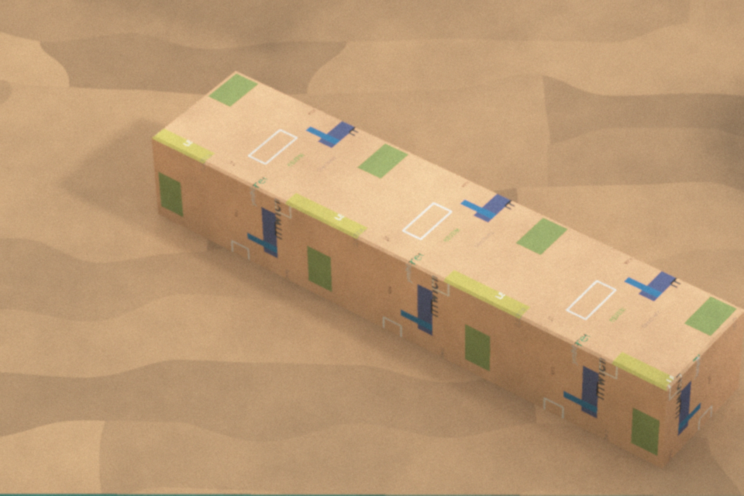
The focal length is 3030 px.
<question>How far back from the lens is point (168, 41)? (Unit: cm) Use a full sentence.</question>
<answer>From the viewpoint of this photo, point (168, 41) is 109.2 centimeters away.</answer>
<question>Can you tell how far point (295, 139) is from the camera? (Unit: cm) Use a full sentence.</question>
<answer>The camera sees point (295, 139) at a depth of 99.4 centimeters.</answer>
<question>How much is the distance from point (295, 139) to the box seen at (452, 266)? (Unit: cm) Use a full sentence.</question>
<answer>A straight line from point (295, 139) to the box seen at (452, 266) would be 8.1 centimeters long.</answer>
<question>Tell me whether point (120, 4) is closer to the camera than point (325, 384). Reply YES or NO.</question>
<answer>NO</answer>
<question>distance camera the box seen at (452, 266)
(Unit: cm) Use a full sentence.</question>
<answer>The depth of the box seen at (452, 266) is 94.7 centimeters.</answer>
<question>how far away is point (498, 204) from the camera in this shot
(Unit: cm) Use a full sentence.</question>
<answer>From where the picture was taken, point (498, 204) is about 96.8 centimeters away.</answer>
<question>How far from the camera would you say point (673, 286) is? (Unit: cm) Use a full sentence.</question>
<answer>Looking through the camera, point (673, 286) is about 93.8 centimeters away.</answer>
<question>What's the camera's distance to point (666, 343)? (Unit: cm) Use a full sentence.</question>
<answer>The distance between the lens and point (666, 343) is 91.9 centimeters.</answer>
